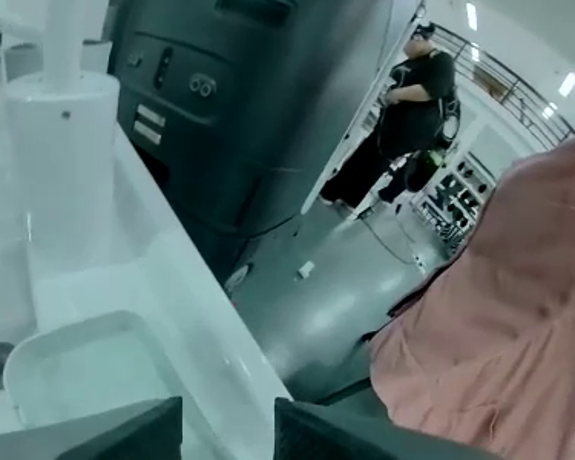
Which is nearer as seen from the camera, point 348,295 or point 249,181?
point 249,181

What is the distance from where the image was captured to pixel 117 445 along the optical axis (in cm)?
3.2

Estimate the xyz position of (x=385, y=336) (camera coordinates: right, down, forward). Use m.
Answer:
(0.250, 0.247, 0.528)

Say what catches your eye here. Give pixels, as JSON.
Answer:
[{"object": "soap dish", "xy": [82, 362]}]

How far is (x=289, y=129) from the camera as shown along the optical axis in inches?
16.59

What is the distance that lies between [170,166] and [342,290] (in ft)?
3.13

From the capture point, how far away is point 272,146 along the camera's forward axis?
426 mm

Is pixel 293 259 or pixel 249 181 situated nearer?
pixel 249 181

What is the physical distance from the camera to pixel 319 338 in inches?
32.83

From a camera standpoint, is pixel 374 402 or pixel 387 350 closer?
pixel 387 350

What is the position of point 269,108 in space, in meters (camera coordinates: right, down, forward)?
(-0.024, -0.205, 0.385)

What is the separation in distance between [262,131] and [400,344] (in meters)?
0.51

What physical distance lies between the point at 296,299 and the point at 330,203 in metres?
1.08

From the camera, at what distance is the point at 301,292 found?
949 millimetres

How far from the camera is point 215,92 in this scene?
0.38 metres

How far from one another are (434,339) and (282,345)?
0.47 metres

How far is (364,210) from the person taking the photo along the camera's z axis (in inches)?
81.75

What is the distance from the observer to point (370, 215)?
2.23 metres
